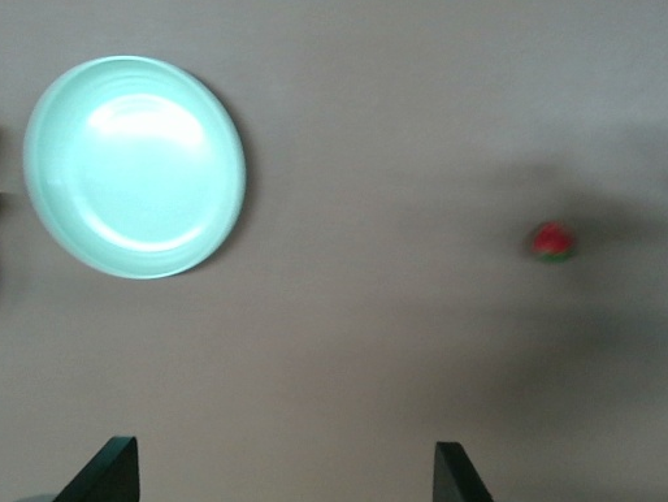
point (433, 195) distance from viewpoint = 47 centimetres
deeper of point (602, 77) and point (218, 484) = point (218, 484)
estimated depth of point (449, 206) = 47 centimetres
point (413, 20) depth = 44 centimetres
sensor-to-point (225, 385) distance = 52 centimetres
